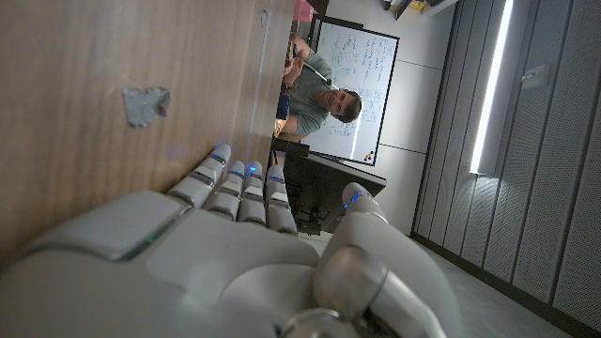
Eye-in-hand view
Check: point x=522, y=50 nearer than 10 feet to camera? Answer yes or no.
Yes.

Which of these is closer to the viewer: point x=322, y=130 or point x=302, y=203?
Point x=302, y=203.

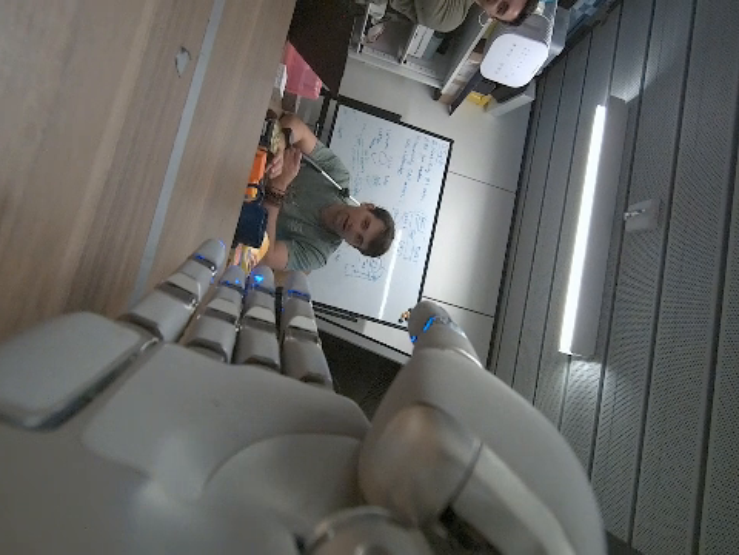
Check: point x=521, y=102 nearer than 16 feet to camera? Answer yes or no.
Yes.

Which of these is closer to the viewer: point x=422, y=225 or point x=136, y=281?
Point x=136, y=281.

